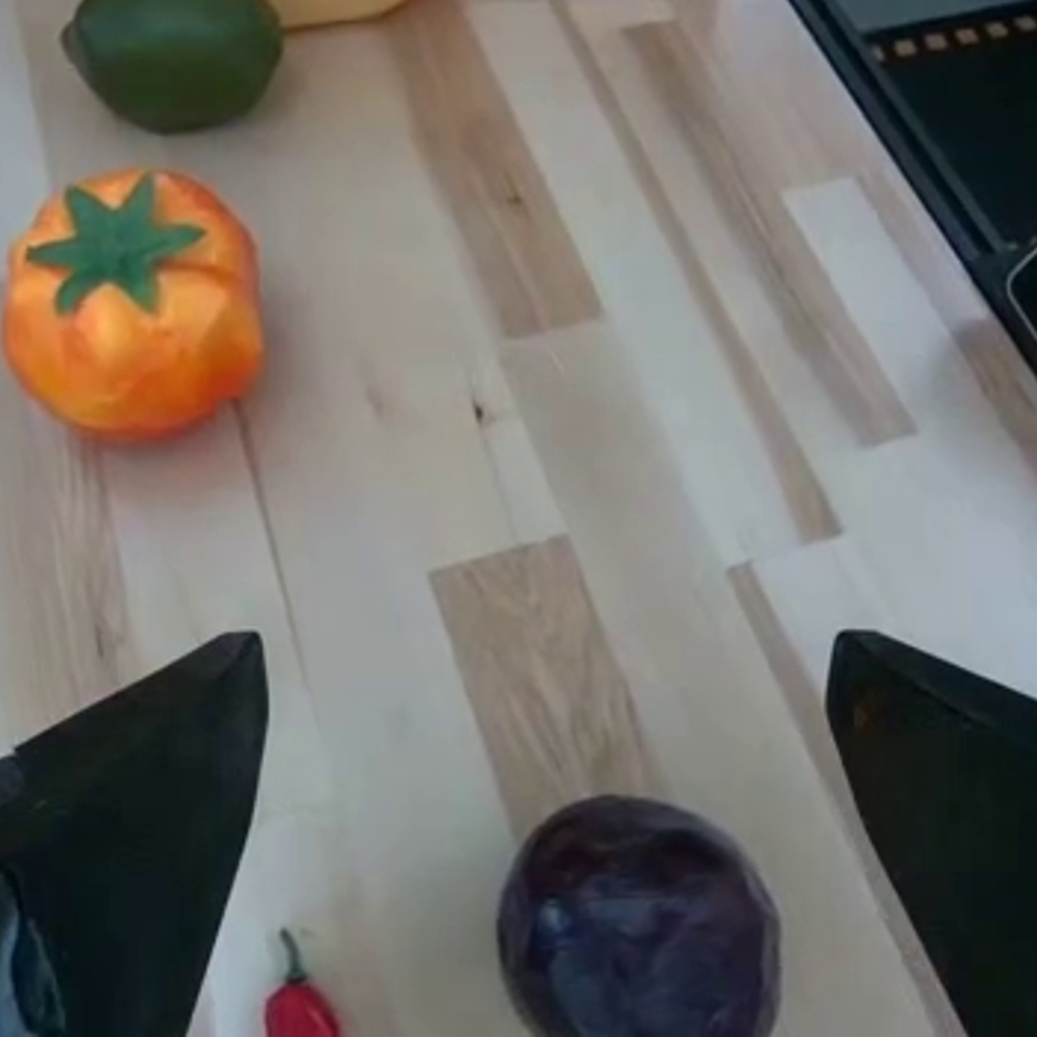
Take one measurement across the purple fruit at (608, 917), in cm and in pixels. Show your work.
True size: about 6.3 cm
Edges: (500, 917), (778, 917)
Apparent size = 778 - 500 = 278 px
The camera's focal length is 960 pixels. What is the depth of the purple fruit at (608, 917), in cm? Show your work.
Depth = focal length * true size / apparent size = 960 * 6.3 / 278 = 21.8 cm
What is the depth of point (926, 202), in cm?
36.9
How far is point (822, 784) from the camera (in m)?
0.272
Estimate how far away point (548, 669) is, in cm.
28.1
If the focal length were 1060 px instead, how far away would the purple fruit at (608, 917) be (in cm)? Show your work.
Depth = focal length * true size / apparent size = 1060 * 6.3 / 278 = 24.0 cm
